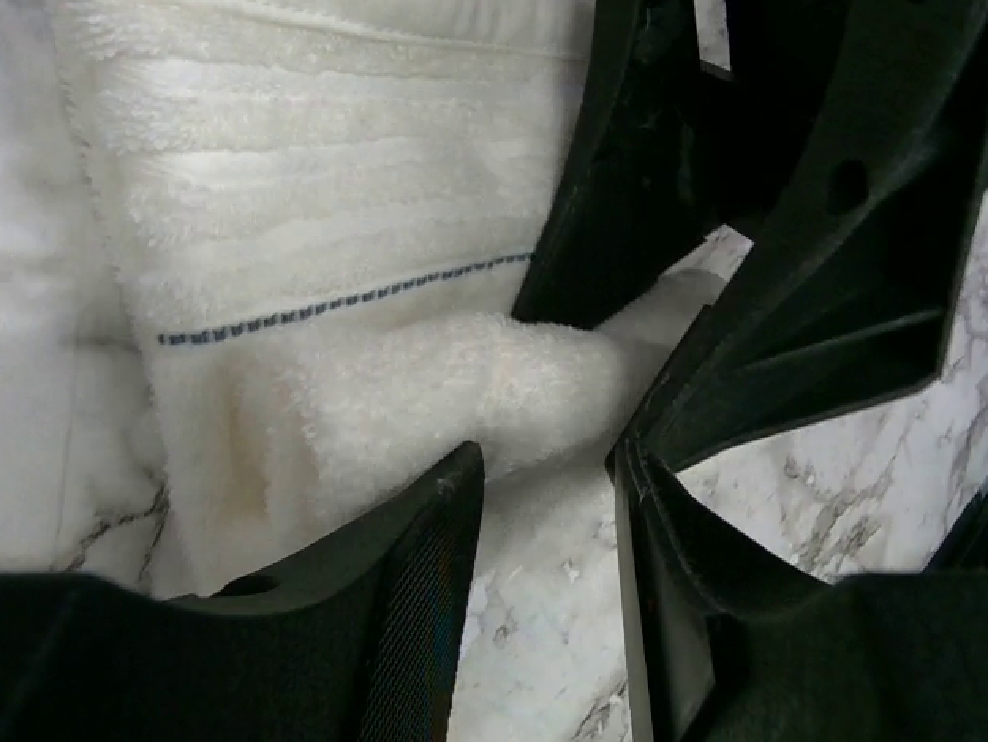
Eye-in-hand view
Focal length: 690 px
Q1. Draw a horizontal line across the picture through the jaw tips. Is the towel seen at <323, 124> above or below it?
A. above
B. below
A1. A. above

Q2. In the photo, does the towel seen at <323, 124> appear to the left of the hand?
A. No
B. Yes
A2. B. Yes

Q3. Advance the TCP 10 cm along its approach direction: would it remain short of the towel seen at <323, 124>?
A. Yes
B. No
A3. B. No

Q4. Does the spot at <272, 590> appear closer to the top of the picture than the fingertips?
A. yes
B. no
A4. B. no

